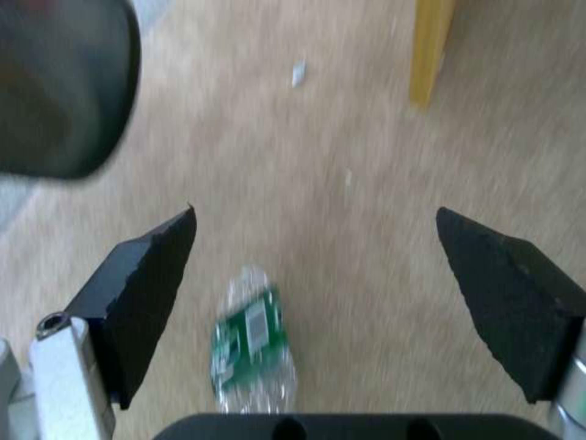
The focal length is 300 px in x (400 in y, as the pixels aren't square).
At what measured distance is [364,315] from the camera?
312 mm

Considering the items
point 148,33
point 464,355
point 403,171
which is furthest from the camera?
point 148,33

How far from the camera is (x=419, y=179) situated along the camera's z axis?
13.91 inches

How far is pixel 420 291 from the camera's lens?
0.307 metres

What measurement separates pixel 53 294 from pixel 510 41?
70.3cm

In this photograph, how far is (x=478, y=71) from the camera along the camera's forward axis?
1.282 feet

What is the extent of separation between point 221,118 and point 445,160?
33.0cm

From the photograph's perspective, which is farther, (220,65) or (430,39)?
(220,65)

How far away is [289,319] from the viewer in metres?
0.331

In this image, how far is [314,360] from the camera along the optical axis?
0.309 meters

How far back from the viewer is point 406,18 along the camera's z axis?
0.464 metres

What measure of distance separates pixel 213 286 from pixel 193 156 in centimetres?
17.5

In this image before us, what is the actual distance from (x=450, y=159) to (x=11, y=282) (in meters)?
0.662

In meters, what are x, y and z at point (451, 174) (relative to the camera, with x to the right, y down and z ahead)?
(0.184, -0.040, 0.346)

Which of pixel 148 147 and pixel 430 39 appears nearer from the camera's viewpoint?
pixel 430 39

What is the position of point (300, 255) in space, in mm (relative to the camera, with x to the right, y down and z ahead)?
(7, 32, 356)

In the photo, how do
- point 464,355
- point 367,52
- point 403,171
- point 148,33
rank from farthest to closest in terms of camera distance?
point 148,33
point 367,52
point 403,171
point 464,355

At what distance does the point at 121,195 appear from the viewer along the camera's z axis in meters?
0.474

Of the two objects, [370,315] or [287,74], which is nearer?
[370,315]

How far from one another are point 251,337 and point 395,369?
141 millimetres

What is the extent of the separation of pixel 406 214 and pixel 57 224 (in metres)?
0.547

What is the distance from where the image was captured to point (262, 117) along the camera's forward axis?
1.499 ft

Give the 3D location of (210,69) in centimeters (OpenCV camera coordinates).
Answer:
(-15.2, -20.6, 53.9)
